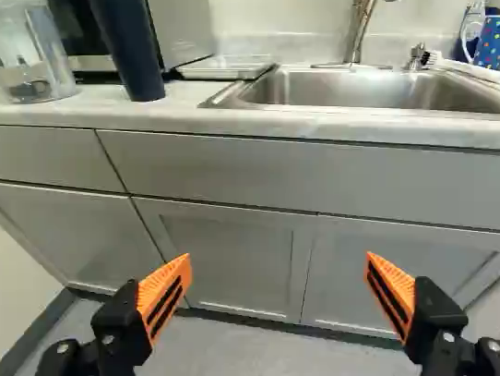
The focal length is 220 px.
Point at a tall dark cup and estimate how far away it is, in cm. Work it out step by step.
Location: (127, 44)
Opposite edges: (109, 50), (151, 35)
Span in pixels = √((151 - 109)² + (50 - 35)²) = 45 px
Physical span ≈ 7.7 cm
Depth = focal length × physical span / span in pixels = 220 × 7.7 / 45 = 37.6 cm
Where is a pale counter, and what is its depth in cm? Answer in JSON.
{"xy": [189, 102], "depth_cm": 42.0}
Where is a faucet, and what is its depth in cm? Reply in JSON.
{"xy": [360, 21], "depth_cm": 60.4}
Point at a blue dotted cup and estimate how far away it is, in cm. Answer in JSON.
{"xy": [498, 41], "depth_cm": 55.0}
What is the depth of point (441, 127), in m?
0.33
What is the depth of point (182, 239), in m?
0.62
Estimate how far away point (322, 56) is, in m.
0.78
